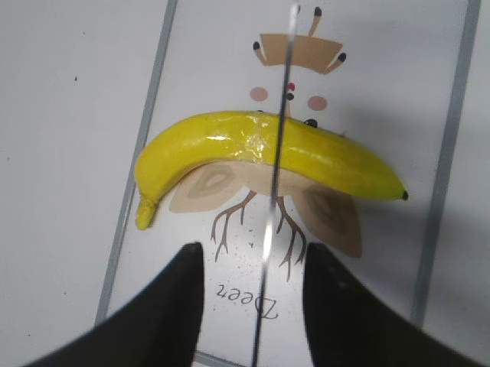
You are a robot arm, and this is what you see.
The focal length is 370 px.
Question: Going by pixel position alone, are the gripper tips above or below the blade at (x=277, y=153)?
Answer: below

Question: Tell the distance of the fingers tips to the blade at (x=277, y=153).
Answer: 138 millimeters

